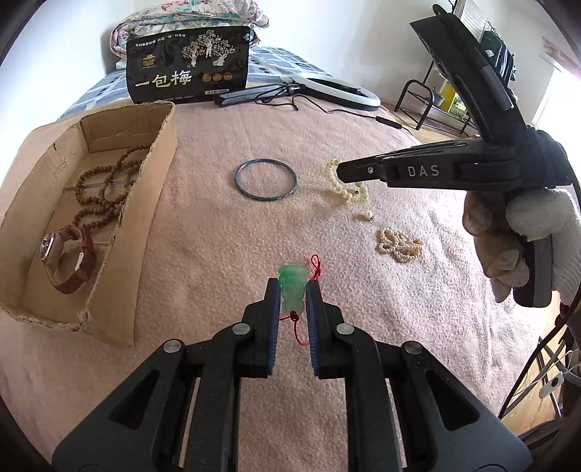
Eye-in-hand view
sensor-to-point at (369, 81) distance:
62.0 inches
range to the point at (165, 132):
7.0 inches
sensor-to-point at (376, 77) distance:
60.9 inches
the point at (151, 207) distance from viewpoint:
6.7 inches
depth to the point at (288, 324):
6.0 inches
3D distance between the point at (165, 132) and the point at (360, 194):
8.9 inches
foreground pick, the point at (360, 194) vs the point at (326, 238):
the point at (326, 238)
est. distance the point at (288, 324) to the point at (326, 238):
3.5 inches
